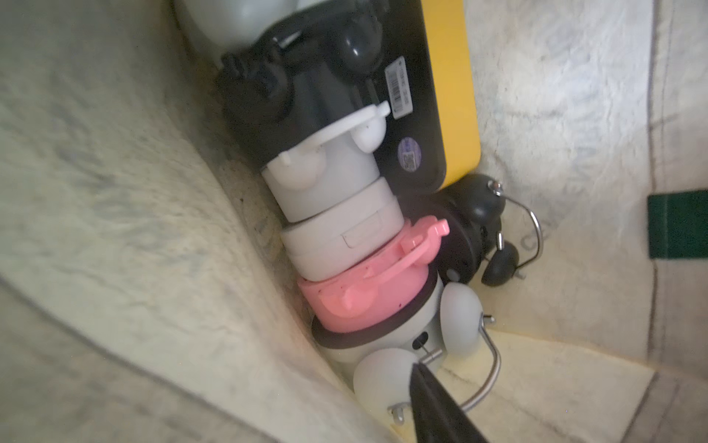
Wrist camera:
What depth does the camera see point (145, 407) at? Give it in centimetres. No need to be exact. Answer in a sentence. From the lens, point (145, 407) is about 7 cm away.
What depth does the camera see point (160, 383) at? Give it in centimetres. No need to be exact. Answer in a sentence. From the lens, point (160, 383) is about 7 cm away.
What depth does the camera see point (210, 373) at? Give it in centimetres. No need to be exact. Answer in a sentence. From the lens, point (210, 373) is about 8 cm away.
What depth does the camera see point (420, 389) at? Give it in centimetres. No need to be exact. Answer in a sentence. From the lens, point (420, 389) is about 8 cm away.
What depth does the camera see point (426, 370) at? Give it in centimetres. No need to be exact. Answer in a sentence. From the lens, point (426, 370) is about 9 cm away.
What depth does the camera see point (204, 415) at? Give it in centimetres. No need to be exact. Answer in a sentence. From the lens, point (204, 415) is about 8 cm away.
